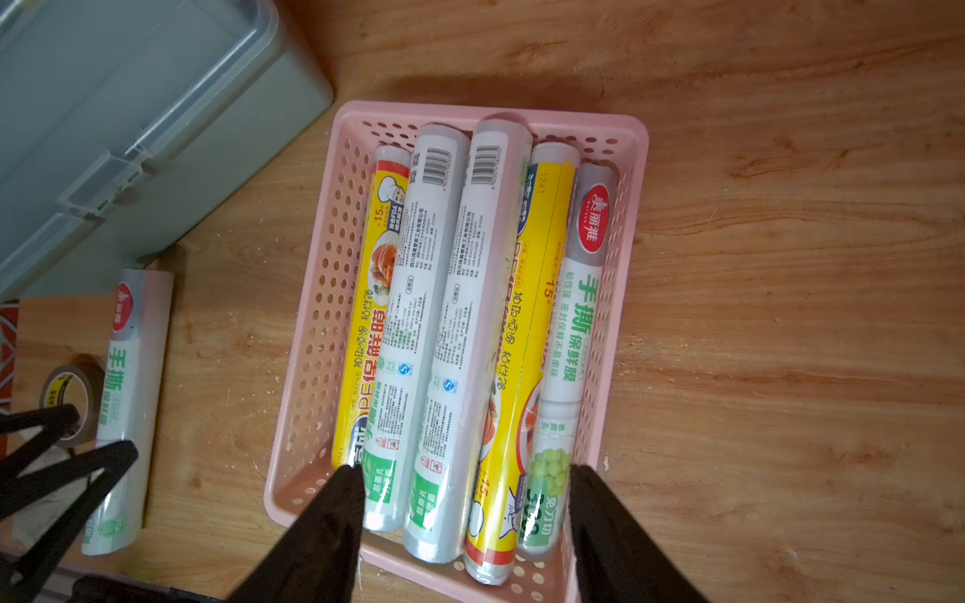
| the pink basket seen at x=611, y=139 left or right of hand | right |
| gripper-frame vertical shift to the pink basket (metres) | up 0.07 |
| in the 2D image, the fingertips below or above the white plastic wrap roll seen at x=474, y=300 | below |
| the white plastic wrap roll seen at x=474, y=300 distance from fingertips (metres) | 0.16 |
